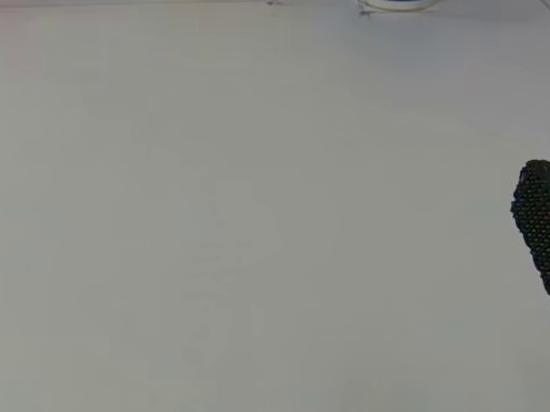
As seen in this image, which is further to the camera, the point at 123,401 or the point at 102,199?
the point at 102,199

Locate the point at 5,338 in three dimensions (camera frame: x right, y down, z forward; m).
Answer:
(-0.105, 0.051, 0.270)

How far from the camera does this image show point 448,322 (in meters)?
0.292

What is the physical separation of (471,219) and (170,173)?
145 millimetres

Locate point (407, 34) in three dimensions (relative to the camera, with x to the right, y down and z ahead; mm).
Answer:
(87, -115, 503)

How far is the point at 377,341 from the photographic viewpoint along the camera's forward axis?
0.282m

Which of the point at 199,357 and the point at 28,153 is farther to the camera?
the point at 28,153

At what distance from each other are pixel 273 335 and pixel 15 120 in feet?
0.690

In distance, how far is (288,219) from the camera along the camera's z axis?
0.339m

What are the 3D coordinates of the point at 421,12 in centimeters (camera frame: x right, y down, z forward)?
(10.1, -13.7, 53.0)

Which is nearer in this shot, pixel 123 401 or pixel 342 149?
pixel 123 401

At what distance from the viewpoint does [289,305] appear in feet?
0.963

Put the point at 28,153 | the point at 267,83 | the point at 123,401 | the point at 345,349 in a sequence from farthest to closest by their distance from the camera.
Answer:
the point at 267,83 → the point at 28,153 → the point at 345,349 → the point at 123,401

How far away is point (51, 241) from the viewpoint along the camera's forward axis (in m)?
0.316

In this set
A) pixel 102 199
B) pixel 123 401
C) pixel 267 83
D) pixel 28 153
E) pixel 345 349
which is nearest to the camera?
pixel 123 401

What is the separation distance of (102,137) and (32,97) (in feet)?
0.210

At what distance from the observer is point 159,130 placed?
394 mm

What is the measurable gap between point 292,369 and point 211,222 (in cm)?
9.2

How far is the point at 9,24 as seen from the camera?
1.632 ft

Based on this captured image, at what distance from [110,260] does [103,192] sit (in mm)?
50

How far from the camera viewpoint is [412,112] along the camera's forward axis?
16.53 inches

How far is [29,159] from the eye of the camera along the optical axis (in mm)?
366

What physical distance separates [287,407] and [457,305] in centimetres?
8.7
